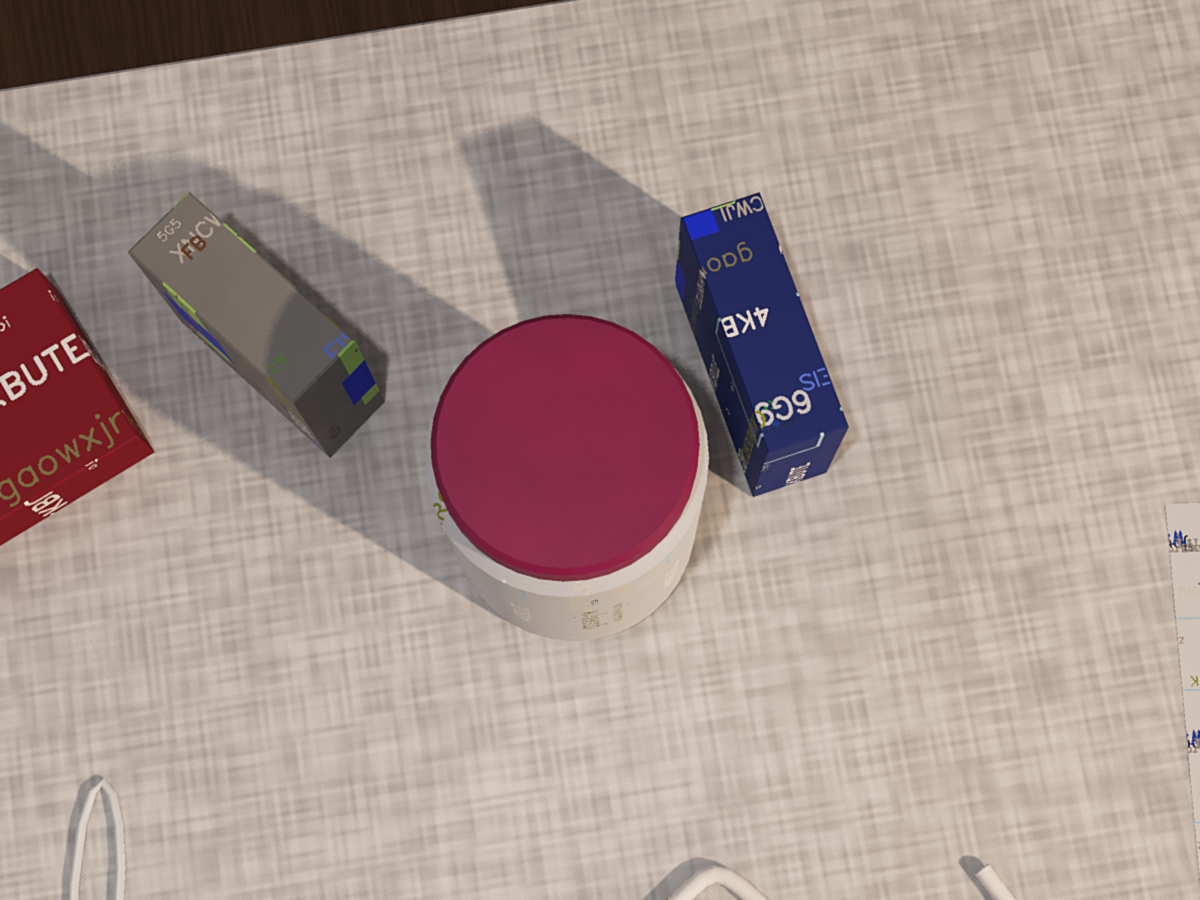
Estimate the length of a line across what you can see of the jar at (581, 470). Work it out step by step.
Real span ≈ 8.7 cm
Edges: (447, 535), (700, 413)
Apparent span = √((700 - 447)² + (535 - 413)²) = 281 px
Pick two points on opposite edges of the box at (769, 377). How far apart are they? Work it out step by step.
Real span ≈ 10.6 cm
Edges: (708, 208), (806, 478)
Apparent span = √((806 - 708)² + (478 - 208)²) = 287 px
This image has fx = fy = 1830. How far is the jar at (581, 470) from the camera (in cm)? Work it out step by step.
Distance = focal length · real span / apparent span = 1830 · 8.7 / 281 = 56.7 cm
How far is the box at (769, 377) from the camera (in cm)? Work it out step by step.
Distance = focal length · real span / apparent span = 1830 · 10.6 / 287 = 67.6 cm
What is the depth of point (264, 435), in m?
0.69
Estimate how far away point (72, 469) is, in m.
0.66
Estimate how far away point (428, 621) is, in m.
0.67
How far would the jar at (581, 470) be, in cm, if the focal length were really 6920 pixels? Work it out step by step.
Distance = focal length · real span / apparent span = 6920 · 8.7 / 281 = 214.2 cm
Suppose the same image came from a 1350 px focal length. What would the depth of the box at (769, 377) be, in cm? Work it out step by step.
Distance = focal length · real span / apparent span = 1350 · 10.6 / 287 = 49.9 cm
